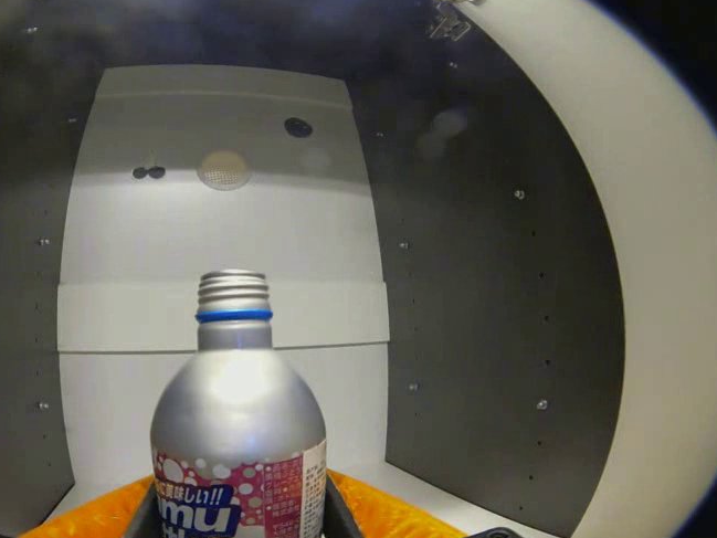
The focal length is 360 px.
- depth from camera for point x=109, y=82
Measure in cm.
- 32.9 cm
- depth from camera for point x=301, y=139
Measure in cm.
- 41.6 cm
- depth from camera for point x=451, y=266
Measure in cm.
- 30.3 cm
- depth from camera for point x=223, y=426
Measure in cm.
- 8.2 cm
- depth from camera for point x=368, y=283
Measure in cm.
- 39.2 cm
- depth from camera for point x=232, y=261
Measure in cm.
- 33.7 cm
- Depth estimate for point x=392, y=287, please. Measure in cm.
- 38.9 cm
